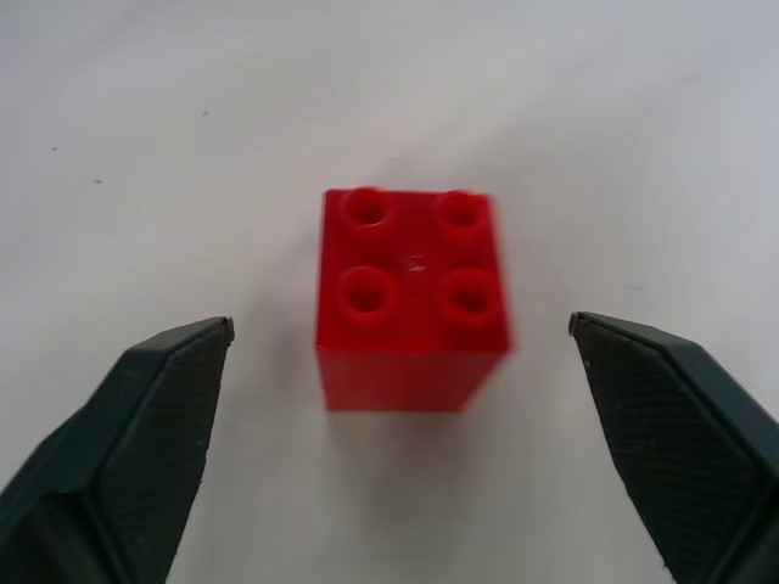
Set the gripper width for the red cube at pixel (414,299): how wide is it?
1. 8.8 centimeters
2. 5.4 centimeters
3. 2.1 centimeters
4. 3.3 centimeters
4
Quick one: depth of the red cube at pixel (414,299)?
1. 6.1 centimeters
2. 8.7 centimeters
2
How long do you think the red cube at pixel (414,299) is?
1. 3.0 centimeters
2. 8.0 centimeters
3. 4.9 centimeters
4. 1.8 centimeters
3
